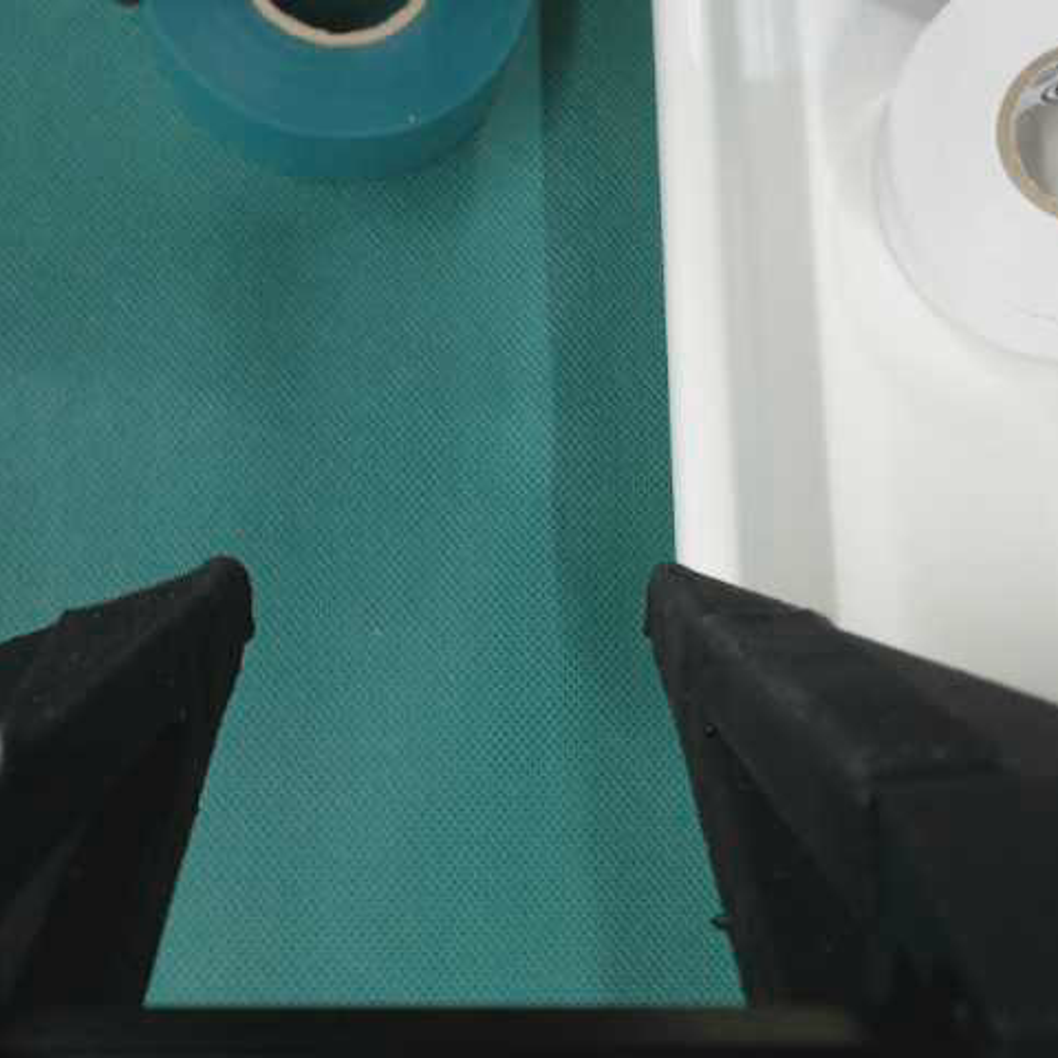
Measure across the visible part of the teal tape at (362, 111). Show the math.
True span ≈ 5.6 cm
Opposite edges: (179, 89), (492, 89)
Span in pixels = 492 − 179 = 313 px
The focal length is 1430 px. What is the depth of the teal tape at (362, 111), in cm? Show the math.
Distance from the camera = focal length × true span / span in pixels = 1430 × 5.6 / 313 = 25.6 cm
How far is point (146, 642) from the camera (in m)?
0.119
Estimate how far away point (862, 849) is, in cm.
9.6
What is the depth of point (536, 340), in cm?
27.2
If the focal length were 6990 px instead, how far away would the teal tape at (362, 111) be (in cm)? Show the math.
Distance from the camera = focal length × true span / span in pixels = 6990 × 5.6 / 313 = 125.1 cm
